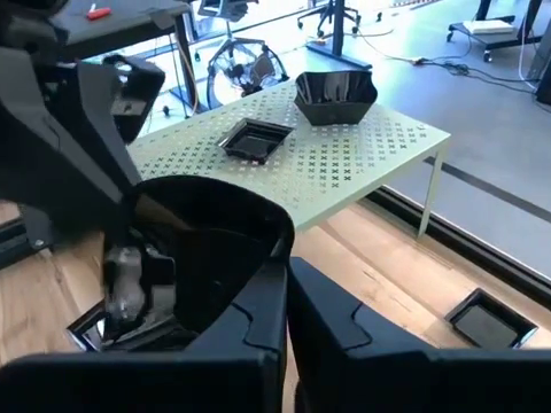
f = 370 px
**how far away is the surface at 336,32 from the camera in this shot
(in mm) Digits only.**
3269

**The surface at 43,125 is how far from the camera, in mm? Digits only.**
132

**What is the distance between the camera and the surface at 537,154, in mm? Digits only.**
2098

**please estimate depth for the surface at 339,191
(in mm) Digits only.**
334

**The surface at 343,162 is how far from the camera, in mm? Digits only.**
366

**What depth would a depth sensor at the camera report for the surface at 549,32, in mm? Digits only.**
2543

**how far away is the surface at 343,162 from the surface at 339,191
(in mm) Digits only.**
44

